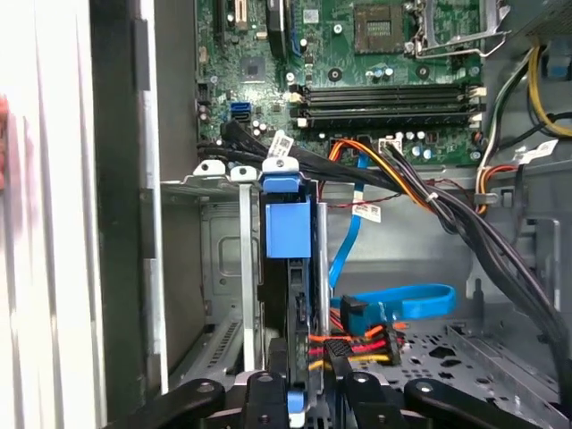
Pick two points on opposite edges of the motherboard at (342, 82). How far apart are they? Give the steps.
Physical size ≈ 24.3 cm
Edge pixels: (197, 82), (480, 82)
Apparent size = 480 - 197 = 283 px
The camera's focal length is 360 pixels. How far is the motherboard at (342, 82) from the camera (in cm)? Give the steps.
Depth = focal length · physical size / apparent size = 360 · 24.3 / 283 = 30.9 cm
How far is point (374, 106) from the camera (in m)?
0.302
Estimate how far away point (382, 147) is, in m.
0.281
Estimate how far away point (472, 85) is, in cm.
29.3
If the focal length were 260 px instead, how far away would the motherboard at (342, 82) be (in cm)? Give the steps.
Depth = focal length · physical size / apparent size = 260 · 24.3 / 283 = 22.3 cm
